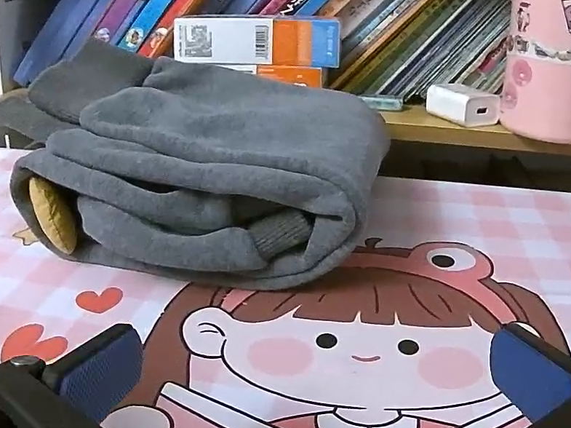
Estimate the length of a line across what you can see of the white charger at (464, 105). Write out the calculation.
Physical size ≈ 6.4 cm
Edges: (426, 94), (498, 116)
Apparent size = √((498 − 426)² + (116 − 94)²) = 75 px
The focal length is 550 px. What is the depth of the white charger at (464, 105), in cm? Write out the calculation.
Distance from the camera = focal length × physical size / apparent size = 550 × 6.4 / 75 = 46.9 cm
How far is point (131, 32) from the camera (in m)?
0.515
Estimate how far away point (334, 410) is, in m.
0.200
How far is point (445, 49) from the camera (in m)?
0.473
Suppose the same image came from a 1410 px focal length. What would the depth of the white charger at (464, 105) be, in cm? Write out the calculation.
Distance from the camera = focal length × physical size / apparent size = 1410 × 6.4 / 75 = 120.3 cm
